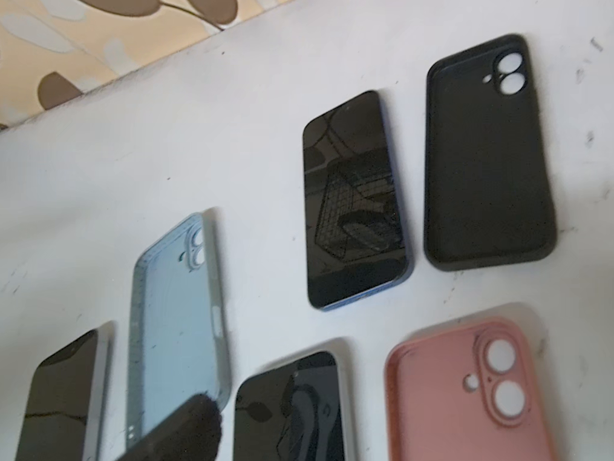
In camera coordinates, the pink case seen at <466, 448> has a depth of 180 mm.
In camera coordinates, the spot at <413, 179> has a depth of 259 mm.
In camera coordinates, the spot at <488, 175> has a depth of 220 mm.
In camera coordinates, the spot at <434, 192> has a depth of 239 mm.
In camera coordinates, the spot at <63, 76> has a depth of 698 mm.
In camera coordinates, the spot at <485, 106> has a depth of 240 mm.
